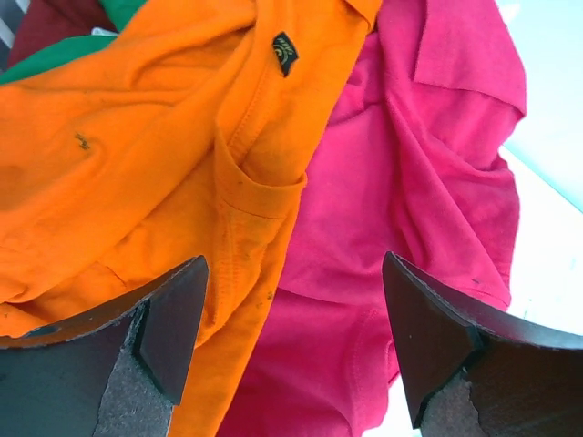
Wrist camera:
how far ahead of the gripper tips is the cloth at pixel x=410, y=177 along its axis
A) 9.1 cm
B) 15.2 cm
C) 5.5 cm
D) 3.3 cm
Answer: A) 9.1 cm
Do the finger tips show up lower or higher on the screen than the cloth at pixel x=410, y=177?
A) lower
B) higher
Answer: A) lower
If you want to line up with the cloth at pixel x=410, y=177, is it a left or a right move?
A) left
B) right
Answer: B) right
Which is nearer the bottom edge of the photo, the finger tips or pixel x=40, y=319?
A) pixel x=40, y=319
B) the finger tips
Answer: A) pixel x=40, y=319
